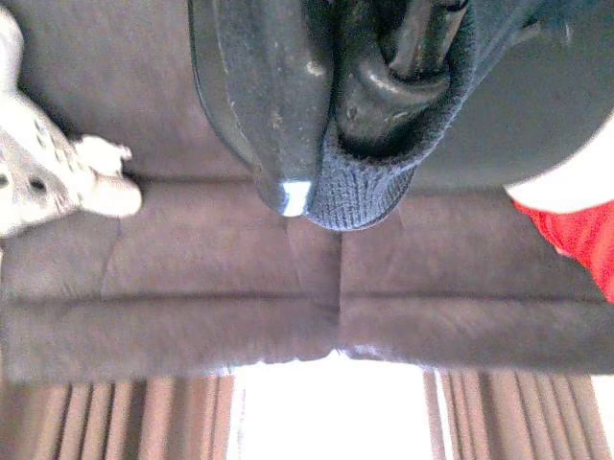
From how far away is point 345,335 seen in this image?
0.840m

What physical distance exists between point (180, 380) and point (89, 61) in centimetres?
78.2

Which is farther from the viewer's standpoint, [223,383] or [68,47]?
[223,383]

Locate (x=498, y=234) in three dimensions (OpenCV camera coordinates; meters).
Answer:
(0.385, -0.003, 0.768)

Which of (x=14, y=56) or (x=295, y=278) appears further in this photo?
(x=295, y=278)

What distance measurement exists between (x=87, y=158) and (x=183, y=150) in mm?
166

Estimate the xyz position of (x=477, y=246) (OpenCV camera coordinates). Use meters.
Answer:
(0.346, 0.022, 0.775)

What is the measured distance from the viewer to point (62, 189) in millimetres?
669

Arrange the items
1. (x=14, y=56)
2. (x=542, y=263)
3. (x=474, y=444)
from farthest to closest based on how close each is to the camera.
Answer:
(x=474, y=444)
(x=542, y=263)
(x=14, y=56)

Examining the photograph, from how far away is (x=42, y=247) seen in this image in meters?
0.787

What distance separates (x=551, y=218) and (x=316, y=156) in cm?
80.5

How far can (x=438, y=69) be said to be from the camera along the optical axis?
0.203 ft

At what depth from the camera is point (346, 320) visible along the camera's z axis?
2.718 ft

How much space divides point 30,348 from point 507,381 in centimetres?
111.6

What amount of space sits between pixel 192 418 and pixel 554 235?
3.194ft

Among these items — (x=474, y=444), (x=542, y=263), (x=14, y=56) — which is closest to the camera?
(x=14, y=56)

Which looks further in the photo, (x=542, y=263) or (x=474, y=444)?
(x=474, y=444)

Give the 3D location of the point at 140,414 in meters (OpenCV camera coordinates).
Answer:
(-0.427, 0.460, 0.984)

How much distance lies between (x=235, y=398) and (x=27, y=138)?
79.4 centimetres

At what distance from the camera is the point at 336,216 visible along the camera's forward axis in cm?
8.4

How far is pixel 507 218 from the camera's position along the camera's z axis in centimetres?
76.2

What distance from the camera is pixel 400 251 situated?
2.581 ft

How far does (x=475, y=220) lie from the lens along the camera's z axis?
0.765m
